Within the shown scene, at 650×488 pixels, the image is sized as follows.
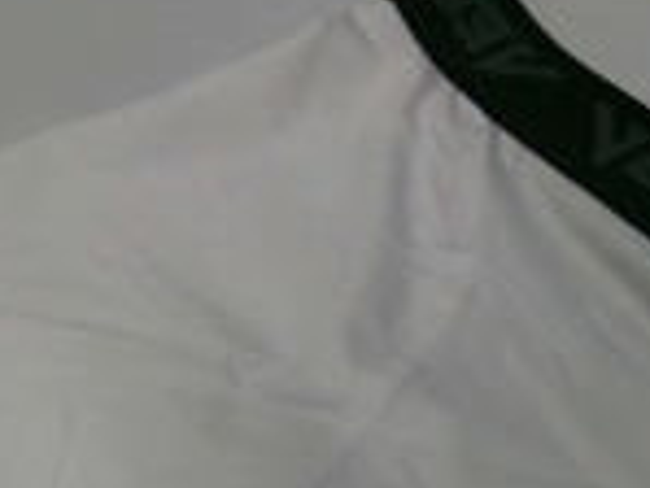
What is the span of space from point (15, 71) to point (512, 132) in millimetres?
158

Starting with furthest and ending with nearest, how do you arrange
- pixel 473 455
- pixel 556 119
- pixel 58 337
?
pixel 556 119, pixel 58 337, pixel 473 455

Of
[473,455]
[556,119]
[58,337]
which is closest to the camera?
[473,455]

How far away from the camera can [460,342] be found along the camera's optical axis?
0.753 ft

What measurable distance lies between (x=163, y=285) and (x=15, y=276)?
41 mm

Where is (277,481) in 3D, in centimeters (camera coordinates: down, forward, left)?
(5.2, 21.1, 1.1)

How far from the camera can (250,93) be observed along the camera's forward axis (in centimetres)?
28.4

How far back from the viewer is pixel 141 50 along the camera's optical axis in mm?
301

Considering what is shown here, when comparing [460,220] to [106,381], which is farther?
[460,220]

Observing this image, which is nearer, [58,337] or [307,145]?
[58,337]

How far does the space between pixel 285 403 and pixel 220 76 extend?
0.364 feet

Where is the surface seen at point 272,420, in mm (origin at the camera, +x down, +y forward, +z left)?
(40, 220, 12)

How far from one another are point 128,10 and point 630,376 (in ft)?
0.644

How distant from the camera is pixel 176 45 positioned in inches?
11.84

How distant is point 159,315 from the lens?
0.784 ft

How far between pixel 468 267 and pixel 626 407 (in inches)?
1.93

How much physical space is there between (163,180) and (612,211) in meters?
0.120

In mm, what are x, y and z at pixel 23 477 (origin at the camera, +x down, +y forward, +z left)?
(53, 215, 69)

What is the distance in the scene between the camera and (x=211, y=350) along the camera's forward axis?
0.232 m

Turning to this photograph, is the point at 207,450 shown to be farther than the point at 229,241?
No

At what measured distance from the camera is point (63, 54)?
0.302m

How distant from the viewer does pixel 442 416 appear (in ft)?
0.716

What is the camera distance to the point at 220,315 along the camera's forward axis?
0.238 metres
